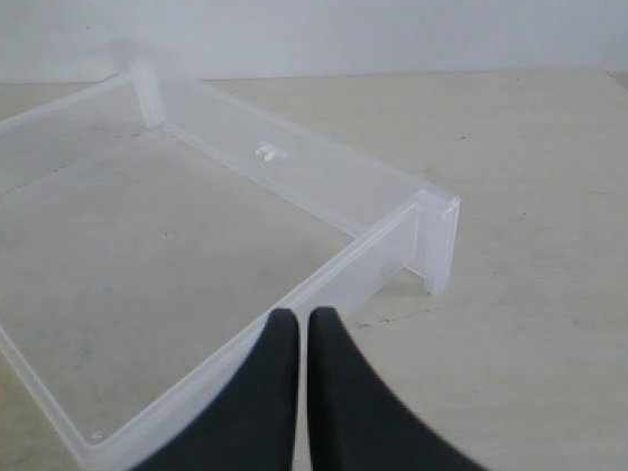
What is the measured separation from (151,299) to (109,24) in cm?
38.4

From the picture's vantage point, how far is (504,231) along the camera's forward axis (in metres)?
0.424

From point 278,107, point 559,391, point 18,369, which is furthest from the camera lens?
point 278,107

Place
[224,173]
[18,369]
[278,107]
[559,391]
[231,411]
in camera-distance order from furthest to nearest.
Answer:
[278,107], [224,173], [559,391], [18,369], [231,411]

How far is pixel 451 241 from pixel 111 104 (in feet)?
1.134

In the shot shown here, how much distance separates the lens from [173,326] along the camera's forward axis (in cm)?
35.4

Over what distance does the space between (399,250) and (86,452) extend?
8.47 inches

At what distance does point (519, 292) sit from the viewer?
14.70 inches

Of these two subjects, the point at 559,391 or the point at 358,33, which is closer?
the point at 559,391

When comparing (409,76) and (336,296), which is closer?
(336,296)

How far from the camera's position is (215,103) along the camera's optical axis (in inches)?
19.04

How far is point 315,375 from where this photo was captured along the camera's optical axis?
99mm

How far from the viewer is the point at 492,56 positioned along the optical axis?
2.102 ft

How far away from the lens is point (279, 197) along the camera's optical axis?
1.517 feet

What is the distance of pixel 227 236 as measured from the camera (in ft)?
1.390

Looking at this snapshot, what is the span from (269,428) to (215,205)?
0.391m

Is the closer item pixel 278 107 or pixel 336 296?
pixel 336 296

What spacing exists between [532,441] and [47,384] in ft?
0.868

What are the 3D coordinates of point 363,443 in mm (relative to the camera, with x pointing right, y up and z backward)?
(6, -26, -72)

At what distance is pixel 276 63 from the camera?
640 millimetres

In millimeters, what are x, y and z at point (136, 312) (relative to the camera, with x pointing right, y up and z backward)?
(-115, -50, -364)

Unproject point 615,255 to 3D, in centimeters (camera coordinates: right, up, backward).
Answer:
(21.4, -1.3, -40.1)

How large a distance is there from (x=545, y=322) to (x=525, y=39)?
1.324ft
